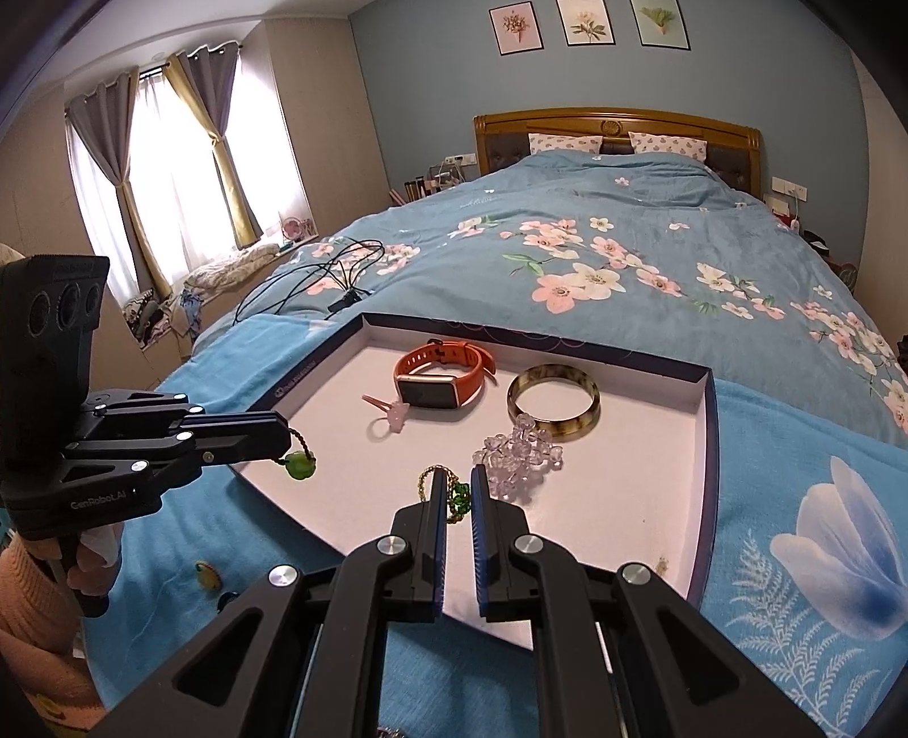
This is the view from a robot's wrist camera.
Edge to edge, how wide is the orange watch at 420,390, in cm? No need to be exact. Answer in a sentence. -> The real-world width of the orange watch at 420,390 is close to 7 centimeters.
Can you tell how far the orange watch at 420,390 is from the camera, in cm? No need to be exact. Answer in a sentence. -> In this image, the depth of the orange watch at 420,390 is roughly 23 centimeters.
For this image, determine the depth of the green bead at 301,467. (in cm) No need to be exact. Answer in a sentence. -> The camera is separated from the green bead at 301,467 by 15 centimeters.
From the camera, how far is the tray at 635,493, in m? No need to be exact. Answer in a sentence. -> Relative to the camera, the tray at 635,493 sits at a depth of 0.17 meters.
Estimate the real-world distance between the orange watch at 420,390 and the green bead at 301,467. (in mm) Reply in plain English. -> Straight-line distance, the orange watch at 420,390 to the green bead at 301,467: 103 millimeters.
